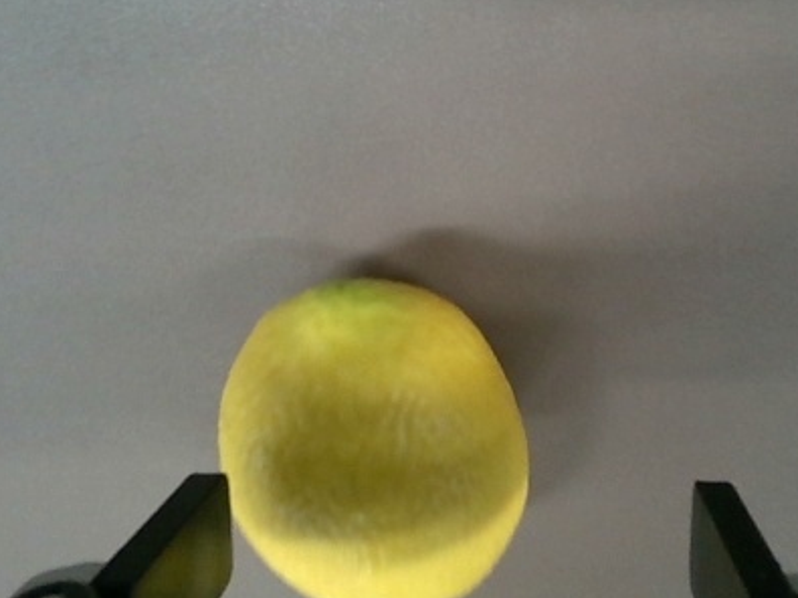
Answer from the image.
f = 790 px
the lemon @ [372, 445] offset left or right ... 1.7 centimetres left.
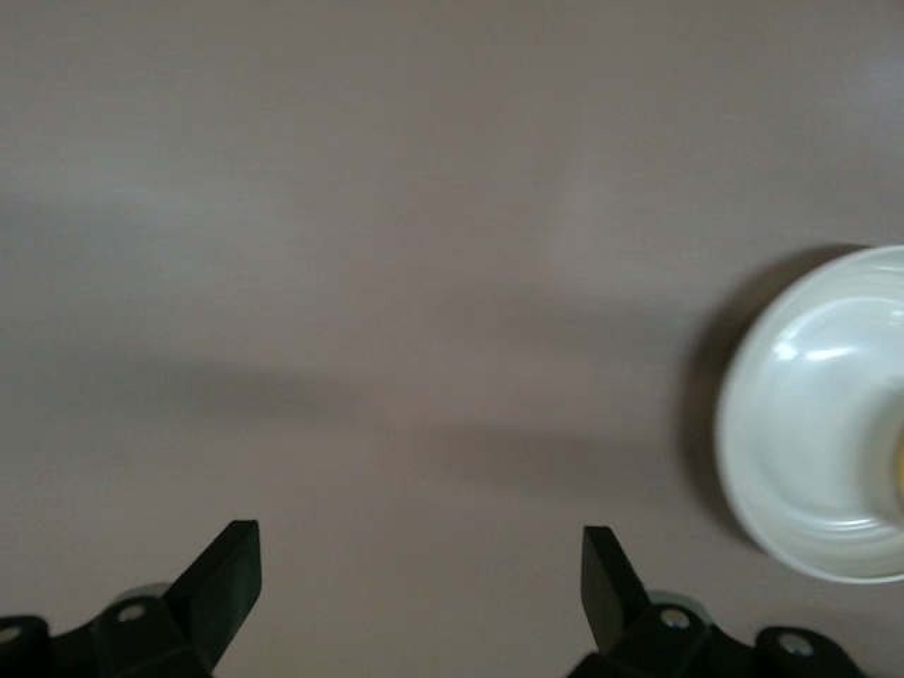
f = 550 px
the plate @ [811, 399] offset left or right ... 21.7 centimetres right.
